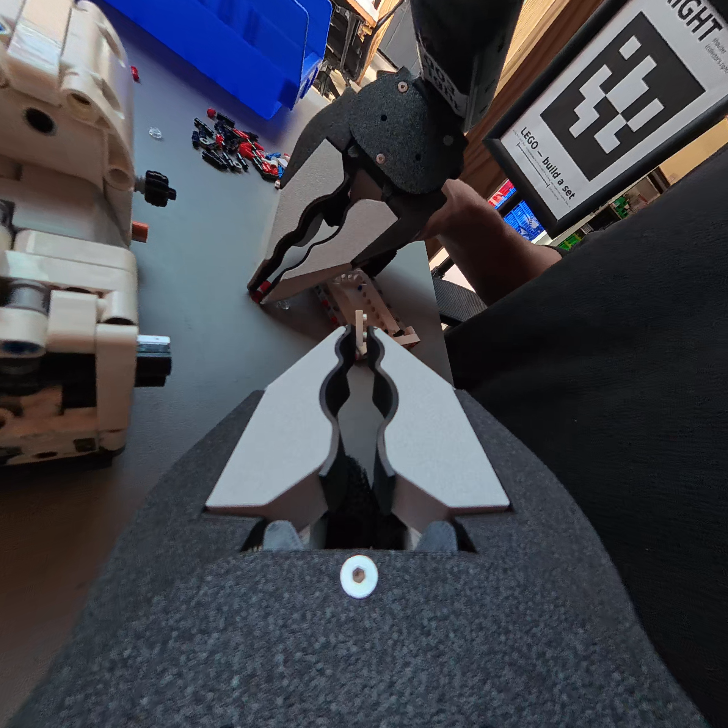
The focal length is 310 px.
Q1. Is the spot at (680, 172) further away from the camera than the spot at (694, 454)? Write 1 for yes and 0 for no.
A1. 1

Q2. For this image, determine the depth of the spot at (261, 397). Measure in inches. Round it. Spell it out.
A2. four inches

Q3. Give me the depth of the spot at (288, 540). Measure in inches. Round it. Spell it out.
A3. two inches

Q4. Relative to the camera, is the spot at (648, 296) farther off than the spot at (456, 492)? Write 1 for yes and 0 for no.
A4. 1

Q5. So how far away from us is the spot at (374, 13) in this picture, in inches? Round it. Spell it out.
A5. ninety inches

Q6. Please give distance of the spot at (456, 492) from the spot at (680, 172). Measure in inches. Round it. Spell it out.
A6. two hundred fifty-seven inches

